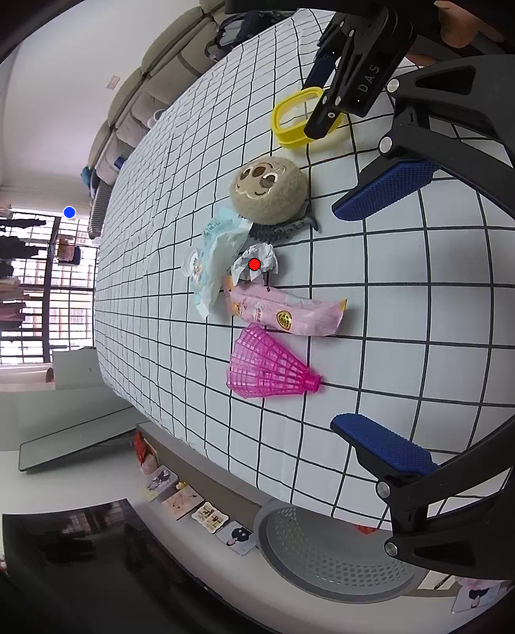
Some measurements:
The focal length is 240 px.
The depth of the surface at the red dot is 203 millimetres.
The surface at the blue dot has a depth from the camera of 2543 millimetres.
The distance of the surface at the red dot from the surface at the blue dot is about 4074 millimetres.
